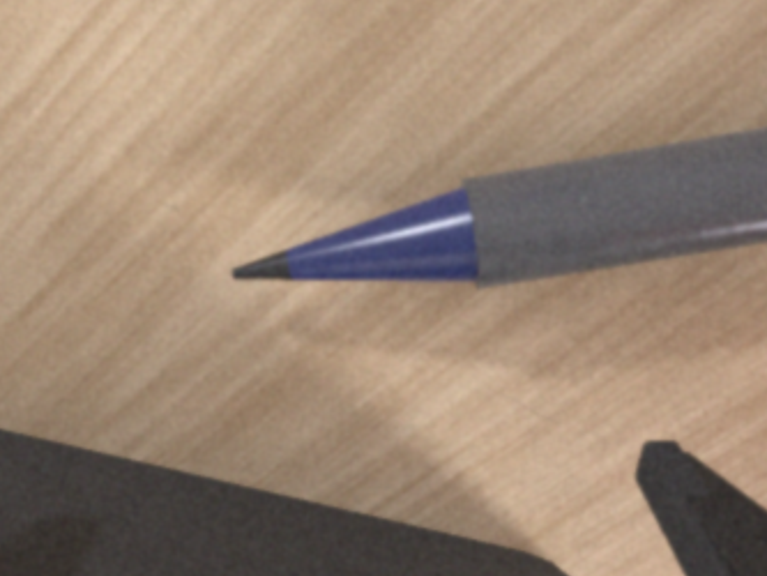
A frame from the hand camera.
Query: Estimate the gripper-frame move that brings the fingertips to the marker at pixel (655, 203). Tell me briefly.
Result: It's 5.5 centimeters to the right, 3.3 centimeters up and 1.8 centimeters forward.
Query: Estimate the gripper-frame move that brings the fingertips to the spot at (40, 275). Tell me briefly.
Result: It's 4.8 centimeters to the left, 1.5 centimeters up and 3.5 centimeters forward.
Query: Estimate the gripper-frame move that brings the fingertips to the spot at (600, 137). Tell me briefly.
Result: It's 5.1 centimeters to the right, 3.9 centimeters up and 3.6 centimeters forward.
